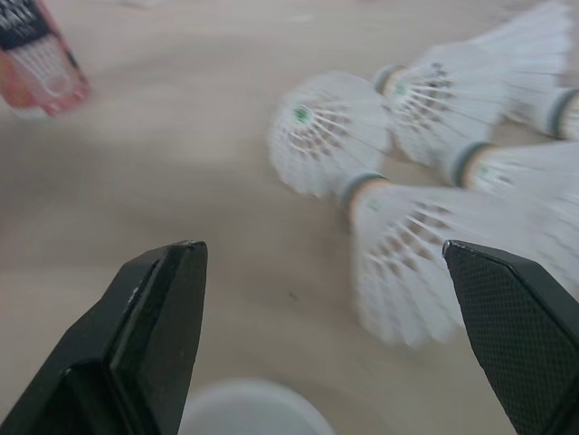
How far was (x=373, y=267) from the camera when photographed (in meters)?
0.145

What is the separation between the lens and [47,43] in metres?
0.267

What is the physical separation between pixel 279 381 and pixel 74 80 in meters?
0.301

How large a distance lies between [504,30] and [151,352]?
251 mm

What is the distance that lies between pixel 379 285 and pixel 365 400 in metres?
0.043

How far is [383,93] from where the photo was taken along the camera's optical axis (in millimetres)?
223

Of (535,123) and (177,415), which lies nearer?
(177,415)

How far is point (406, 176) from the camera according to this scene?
18.5 cm

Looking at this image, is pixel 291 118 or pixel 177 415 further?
pixel 291 118

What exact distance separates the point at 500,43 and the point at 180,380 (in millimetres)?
237

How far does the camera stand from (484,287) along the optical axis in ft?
0.270

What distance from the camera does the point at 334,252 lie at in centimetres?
15.5

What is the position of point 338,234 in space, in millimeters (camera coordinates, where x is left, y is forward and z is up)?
(-22, 162, -7)

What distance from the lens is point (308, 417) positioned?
10.9 centimetres

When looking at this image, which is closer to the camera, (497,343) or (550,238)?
(497,343)

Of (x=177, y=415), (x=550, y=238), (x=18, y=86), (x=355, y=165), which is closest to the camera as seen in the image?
(x=177, y=415)

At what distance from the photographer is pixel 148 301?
0.064 metres

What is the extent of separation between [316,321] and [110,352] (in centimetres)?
8.8

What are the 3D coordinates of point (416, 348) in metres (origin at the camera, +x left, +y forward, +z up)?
(-0.043, 0.119, -0.044)

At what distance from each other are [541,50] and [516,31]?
1.8 centimetres

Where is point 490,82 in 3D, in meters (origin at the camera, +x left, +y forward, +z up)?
(-0.108, 0.190, 0.073)

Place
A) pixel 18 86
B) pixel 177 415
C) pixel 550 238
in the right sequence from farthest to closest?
pixel 18 86
pixel 550 238
pixel 177 415

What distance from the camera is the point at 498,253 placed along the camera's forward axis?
0.083m
